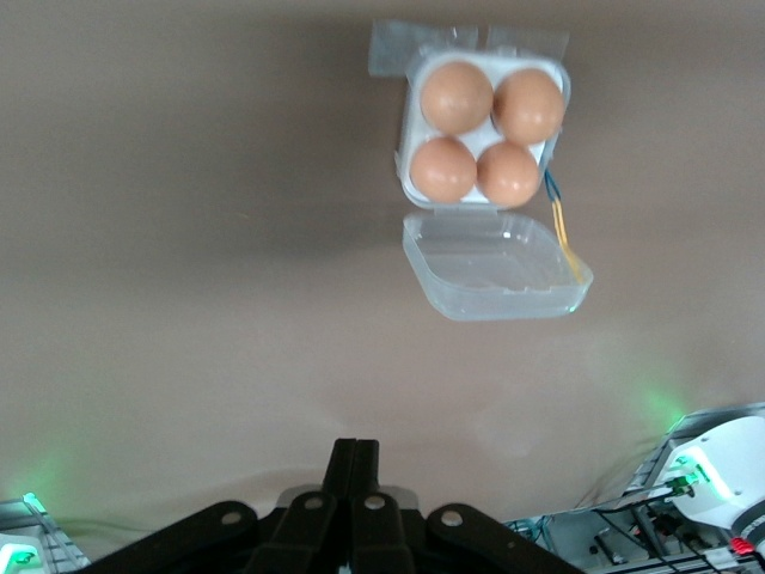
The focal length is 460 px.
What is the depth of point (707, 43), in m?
0.322
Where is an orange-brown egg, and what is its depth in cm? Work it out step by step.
Location: (442, 170)
Edges: (420, 147), (467, 193)
Span in pixels = √((467 - 420)² + (193 - 147)²) = 66 px
Actual span ≈ 4.2 cm
Depth = focal length × actual span / span in pixels = 460 × 4.2 / 66 = 29.3 cm
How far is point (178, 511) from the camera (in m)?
0.570
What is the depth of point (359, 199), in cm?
34.8
